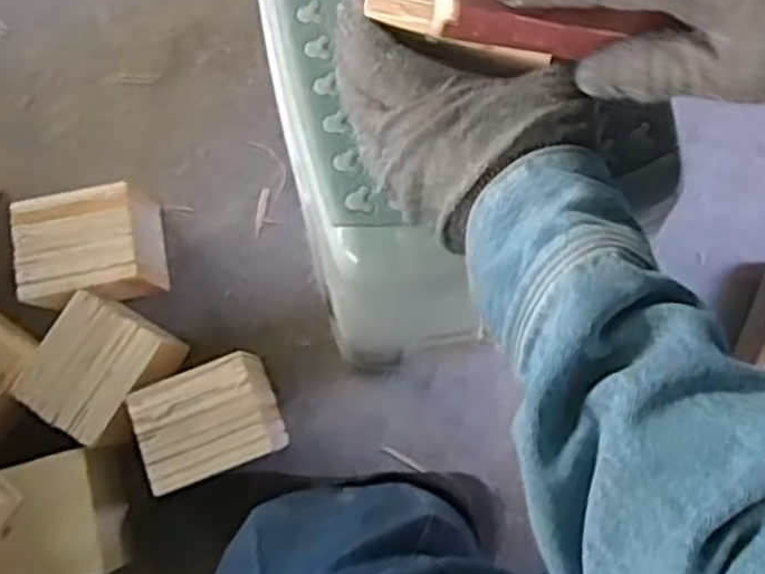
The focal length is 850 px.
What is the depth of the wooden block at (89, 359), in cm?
69.5
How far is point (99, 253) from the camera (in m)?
0.680
